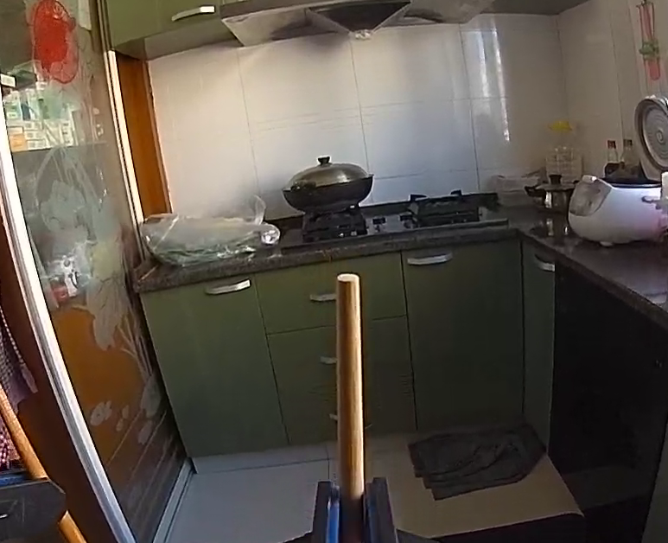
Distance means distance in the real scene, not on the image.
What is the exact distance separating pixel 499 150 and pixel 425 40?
0.556m

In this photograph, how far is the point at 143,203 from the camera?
193.5 cm

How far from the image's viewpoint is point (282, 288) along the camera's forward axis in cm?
171.2

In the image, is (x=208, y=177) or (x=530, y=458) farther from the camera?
(x=208, y=177)

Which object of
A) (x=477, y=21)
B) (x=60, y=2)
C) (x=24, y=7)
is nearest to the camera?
(x=24, y=7)

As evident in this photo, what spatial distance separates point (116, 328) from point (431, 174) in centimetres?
136.4

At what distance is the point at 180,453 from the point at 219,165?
116.2 cm

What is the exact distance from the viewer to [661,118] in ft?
4.104

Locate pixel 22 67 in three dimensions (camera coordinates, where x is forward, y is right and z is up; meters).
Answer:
(1.174, -0.815, 0.582)

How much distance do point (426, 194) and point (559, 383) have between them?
3.336 feet

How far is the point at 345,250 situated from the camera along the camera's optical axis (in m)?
1.682

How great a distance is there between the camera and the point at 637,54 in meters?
1.571

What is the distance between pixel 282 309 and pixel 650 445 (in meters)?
1.181

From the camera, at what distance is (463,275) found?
1706mm

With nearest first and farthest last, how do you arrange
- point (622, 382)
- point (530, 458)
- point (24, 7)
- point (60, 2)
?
point (622, 382), point (24, 7), point (60, 2), point (530, 458)

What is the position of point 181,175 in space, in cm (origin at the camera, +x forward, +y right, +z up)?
(215.7, -63.5, 41.9)

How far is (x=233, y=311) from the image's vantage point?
173.3cm

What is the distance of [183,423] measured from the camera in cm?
184.2

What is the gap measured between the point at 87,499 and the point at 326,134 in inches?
62.89

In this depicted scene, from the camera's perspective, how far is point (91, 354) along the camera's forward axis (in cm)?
137.6

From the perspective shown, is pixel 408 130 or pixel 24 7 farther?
pixel 408 130

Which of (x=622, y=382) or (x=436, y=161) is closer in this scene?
(x=622, y=382)

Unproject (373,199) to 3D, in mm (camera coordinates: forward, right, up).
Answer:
(2191, 162, 301)
